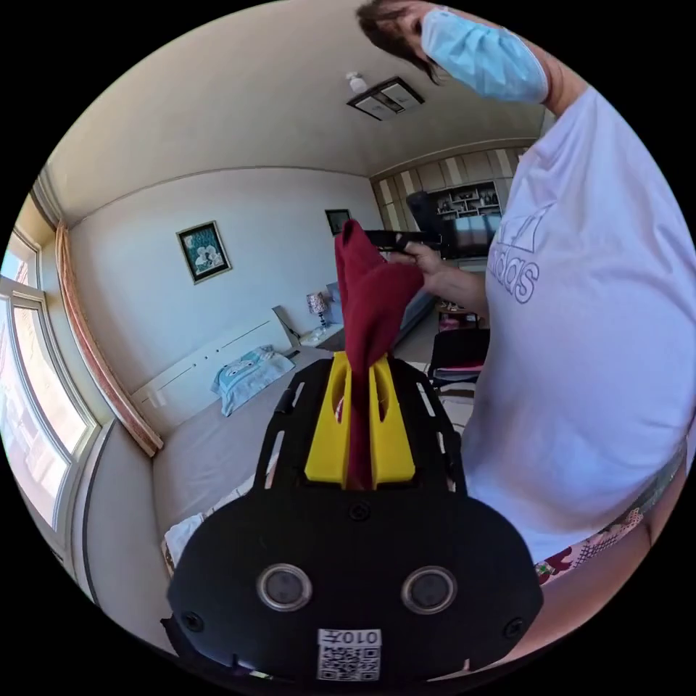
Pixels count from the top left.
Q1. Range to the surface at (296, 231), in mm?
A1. It's 2559 millimeters away.

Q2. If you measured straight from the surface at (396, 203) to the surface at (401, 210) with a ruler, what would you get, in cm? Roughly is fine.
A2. The distance is about 20 centimeters.

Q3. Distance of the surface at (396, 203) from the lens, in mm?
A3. The surface at (396, 203) sits about 3605 millimeters away.

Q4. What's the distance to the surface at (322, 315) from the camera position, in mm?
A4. Maybe 2901 millimeters.

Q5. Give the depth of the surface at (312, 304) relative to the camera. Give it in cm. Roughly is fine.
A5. 272 centimeters.

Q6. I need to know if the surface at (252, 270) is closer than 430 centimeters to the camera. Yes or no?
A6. yes

